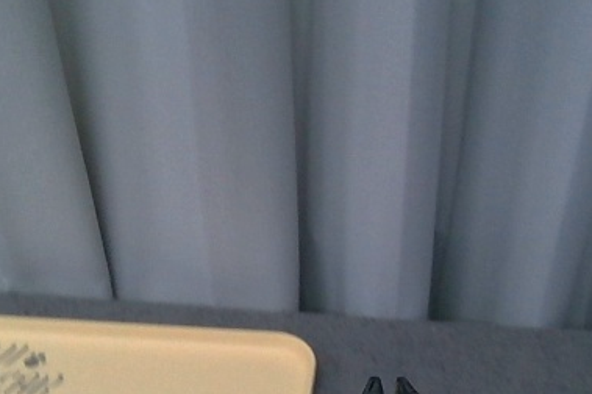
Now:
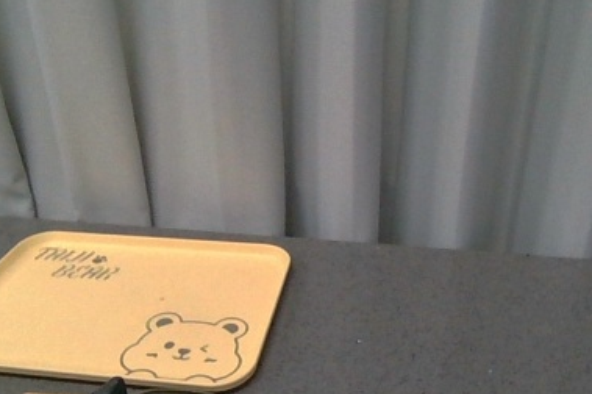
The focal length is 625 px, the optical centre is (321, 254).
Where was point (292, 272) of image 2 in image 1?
[320, 378]
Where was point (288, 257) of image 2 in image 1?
[311, 353]
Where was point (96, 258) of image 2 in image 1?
[29, 358]
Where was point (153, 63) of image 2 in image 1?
[105, 72]
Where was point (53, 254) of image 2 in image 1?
out of view
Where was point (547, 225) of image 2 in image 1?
out of view
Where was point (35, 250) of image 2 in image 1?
out of view
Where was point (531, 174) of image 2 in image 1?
out of view
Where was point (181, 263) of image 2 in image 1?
[155, 363]
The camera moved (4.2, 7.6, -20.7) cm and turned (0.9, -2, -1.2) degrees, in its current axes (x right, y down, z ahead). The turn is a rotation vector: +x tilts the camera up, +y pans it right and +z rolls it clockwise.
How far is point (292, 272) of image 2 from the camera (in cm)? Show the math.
Same point in image 1: (320, 378)
Lens distortion: small
With the camera's turn undone = (320, 378) rotated by (-0.9, 2, 1.2) degrees = (339, 388)
Shift in y = 388 - 272 = 116 px
Pixels from centre = 388 - 254 = 134 px
Depth = (focal length * move down - pixels from centre * move ahead) / shift = (625 * 7.6 - 134 * (-20.7)) / 116 = (4750 - (-2773.8)) / 116 = 7523.8 / 116 = 64.9 cm
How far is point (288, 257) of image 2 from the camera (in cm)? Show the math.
Same point in image 1: (311, 353)
Lens distortion: small
With the camera's turn undone = (311, 353) rotated by (-0.9, 2, 1.2) degrees = (331, 363)
Shift in y = 363 - 257 = 106 px
Pixels from centre = 363 - 254 = 109 px
Depth = (focal length * move down - pixels from centre * move ahead) / shift = (625 * 7.6 - 109 * (-20.7)) / 106 = (4750 - (-2256.3)) / 106 = 7006.3 / 106 = 66.1 cm
